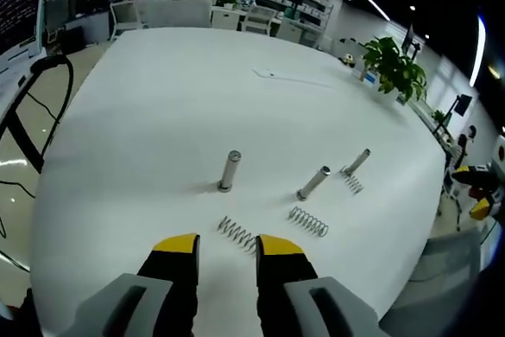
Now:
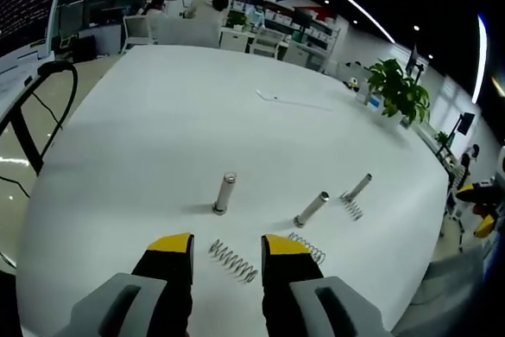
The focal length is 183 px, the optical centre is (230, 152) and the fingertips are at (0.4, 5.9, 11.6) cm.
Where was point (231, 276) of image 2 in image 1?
[241, 250]
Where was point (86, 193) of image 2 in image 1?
[90, 184]
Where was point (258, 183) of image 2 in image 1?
[260, 159]
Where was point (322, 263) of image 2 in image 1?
[325, 235]
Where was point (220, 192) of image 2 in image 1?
[225, 171]
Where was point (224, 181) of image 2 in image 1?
[228, 160]
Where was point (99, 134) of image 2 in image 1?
[98, 124]
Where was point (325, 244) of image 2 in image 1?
[328, 218]
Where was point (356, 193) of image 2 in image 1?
[356, 168]
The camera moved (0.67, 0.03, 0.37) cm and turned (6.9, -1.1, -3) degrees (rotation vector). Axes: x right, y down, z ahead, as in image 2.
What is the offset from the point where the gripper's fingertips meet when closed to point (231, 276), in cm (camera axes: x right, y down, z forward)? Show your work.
Match in image 1: (241, 250)
Lens distortion: too large to triangulate
Estimated depth: about 14.7 cm
Right of the camera: about 0.0 cm
Down from the camera: about 11.9 cm
Offset = (right, down, depth) - fingertips = (0.0, 11.9, 14.7) - (0.4, 5.9, 11.6) = (-0.4, 6.0, 3.1) cm
Between the fingers? no
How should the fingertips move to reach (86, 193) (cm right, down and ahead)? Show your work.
Match in image 1: (90, 184)
Lens distortion: too large to triangulate
Estimated depth: about 16.7 cm
Right of the camera: about -17.5 cm
Down from the camera: about 4.9 cm
Offset = (right, down, depth) - fingertips = (-17.5, 4.9, 16.7) - (0.4, 5.9, 11.6) = (-17.9, -1.0, 5.1) cm
Between the fingers? no
